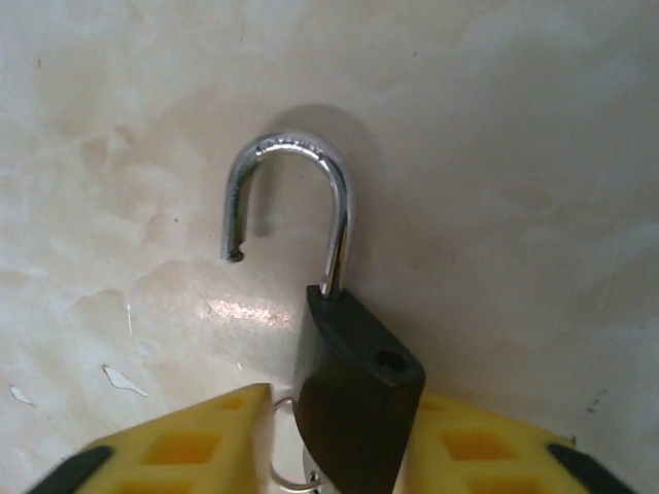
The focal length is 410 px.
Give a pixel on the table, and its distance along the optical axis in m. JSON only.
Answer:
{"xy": [515, 154], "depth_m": 0.069}

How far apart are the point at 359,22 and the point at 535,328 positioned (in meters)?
0.065

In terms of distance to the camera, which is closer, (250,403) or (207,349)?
(250,403)

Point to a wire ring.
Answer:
[279,468]

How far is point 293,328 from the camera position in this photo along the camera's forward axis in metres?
0.095

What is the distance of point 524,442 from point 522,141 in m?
0.050

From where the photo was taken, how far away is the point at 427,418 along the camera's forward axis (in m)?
0.074

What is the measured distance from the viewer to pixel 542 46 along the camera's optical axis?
6.3 cm

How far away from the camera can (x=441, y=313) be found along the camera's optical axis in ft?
0.269

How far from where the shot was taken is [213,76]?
8.2cm

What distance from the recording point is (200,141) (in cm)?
8.8

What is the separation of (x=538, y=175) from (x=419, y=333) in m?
0.038

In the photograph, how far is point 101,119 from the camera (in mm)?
94

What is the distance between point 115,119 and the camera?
93 mm

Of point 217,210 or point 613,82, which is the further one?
point 217,210

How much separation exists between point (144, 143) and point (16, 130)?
0.041 meters

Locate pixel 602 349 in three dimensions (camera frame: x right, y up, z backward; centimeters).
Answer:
(5.0, -1.8, -7.4)

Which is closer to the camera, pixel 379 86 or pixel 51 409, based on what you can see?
pixel 379 86

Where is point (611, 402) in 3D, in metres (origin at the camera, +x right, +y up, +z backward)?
(0.054, -0.029, -0.077)

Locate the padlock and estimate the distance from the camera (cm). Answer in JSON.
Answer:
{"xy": [356, 396], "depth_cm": 6.9}

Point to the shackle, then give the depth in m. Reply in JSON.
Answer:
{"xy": [293, 142], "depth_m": 0.078}
